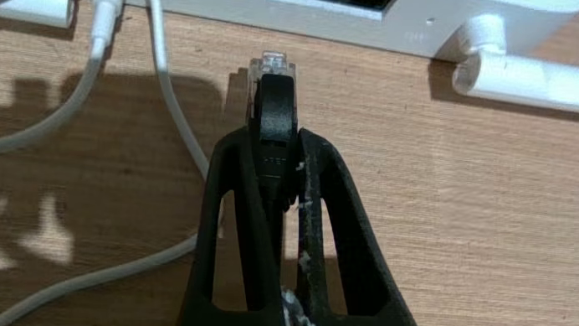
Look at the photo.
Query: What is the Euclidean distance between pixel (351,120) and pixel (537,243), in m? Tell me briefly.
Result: About 0.071 m apart.
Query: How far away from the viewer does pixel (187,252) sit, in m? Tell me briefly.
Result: 0.148 m.
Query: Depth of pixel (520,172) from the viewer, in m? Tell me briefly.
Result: About 0.196 m.
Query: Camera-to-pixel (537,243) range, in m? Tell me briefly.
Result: The depth is 0.186 m.
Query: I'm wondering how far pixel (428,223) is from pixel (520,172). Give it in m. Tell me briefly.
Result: I get 0.042 m.
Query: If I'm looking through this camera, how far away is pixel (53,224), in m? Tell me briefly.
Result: Roughly 0.144 m.
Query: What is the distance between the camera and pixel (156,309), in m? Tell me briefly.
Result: Estimated at 0.143 m.
